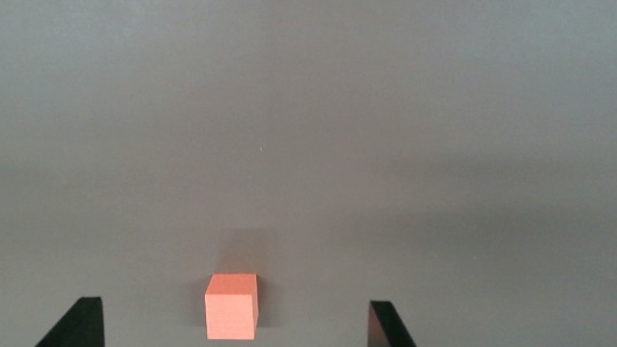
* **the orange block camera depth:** 0.567 m
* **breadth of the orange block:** 0.065 m
